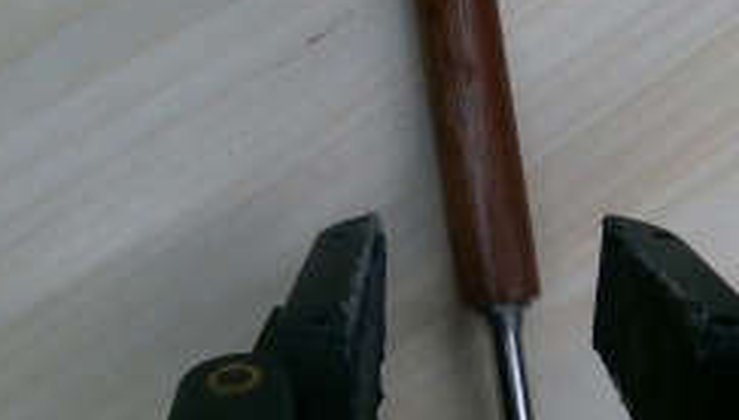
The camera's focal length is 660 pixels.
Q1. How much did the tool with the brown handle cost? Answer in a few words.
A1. Can't tell from the photo.

Q2. Where along the depth axis is the handle at (469, 92), counting from the camera? Give it in cm.
A2. 13.9 centimetres.

Q3. Pixel (41, 372) — depth? Give it in cm.
A3. 14.6 centimetres.

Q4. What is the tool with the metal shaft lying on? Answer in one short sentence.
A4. It is lying on a pale surface with a wood-grain look.

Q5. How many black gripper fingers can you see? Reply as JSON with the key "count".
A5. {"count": 2}

